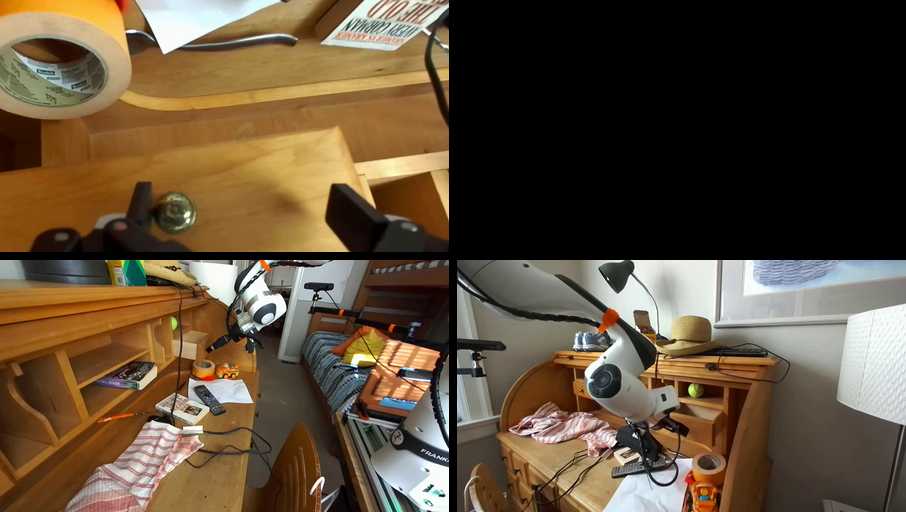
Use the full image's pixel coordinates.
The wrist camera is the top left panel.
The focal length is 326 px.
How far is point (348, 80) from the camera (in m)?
0.450
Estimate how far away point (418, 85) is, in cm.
46.5
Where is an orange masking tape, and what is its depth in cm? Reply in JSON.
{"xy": [42, 22], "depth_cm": 19.9}
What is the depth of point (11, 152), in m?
0.437
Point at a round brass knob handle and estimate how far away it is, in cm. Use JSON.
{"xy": [175, 213], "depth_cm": 16.8}
